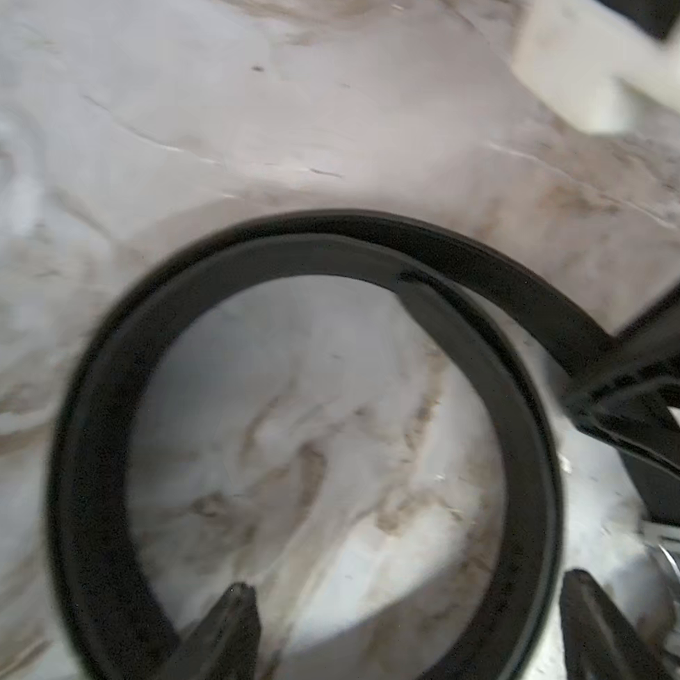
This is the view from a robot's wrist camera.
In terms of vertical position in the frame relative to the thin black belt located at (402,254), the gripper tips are further down.
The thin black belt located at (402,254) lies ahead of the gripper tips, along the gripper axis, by 8.4 cm.
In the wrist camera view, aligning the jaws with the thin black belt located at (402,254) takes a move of 0.3 cm to the right and 4.3 cm up.
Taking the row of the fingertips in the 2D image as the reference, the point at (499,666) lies below it.
